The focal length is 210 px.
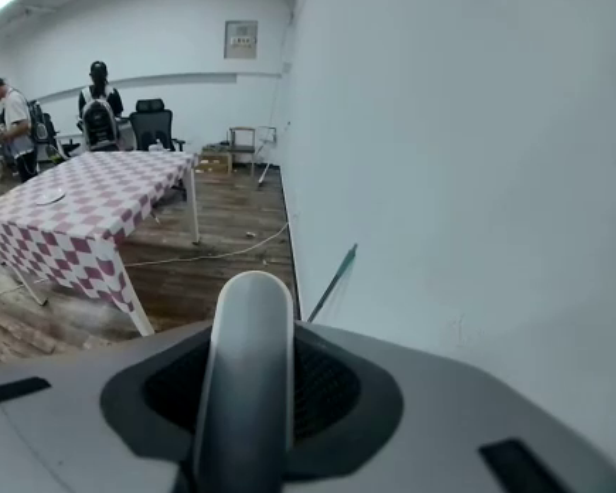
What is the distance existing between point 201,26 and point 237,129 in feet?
5.38

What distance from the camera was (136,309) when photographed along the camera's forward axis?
28.41 inches

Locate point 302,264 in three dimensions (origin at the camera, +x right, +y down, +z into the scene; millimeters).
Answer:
(-34, 113, 1366)

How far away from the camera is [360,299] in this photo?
0.61 metres

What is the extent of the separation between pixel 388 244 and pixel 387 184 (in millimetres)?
141

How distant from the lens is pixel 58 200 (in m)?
0.52

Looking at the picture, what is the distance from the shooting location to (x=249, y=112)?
2.71 meters

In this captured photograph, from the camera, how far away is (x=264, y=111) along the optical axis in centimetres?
273.4

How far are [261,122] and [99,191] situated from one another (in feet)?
9.03

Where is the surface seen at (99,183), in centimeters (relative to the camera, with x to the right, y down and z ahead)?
(-99.4, -28.5, 69.3)

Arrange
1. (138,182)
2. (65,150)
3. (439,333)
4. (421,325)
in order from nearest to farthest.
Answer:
(439,333) → (421,325) → (138,182) → (65,150)

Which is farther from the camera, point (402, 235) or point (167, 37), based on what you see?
point (167, 37)

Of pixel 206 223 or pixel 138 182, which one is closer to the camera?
pixel 138 182

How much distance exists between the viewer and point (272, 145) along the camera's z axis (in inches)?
120.65

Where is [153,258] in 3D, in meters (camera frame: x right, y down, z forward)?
(-1.159, 0.124, 1.360)

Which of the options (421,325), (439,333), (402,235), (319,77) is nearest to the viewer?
(439,333)

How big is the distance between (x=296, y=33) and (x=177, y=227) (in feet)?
8.30

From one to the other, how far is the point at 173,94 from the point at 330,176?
10.390ft

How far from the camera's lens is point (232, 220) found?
1967mm

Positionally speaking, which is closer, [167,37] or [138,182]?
[138,182]

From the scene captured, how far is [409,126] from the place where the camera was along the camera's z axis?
1.330ft

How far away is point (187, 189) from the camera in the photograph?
1308mm

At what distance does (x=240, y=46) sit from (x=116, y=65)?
6.625 ft
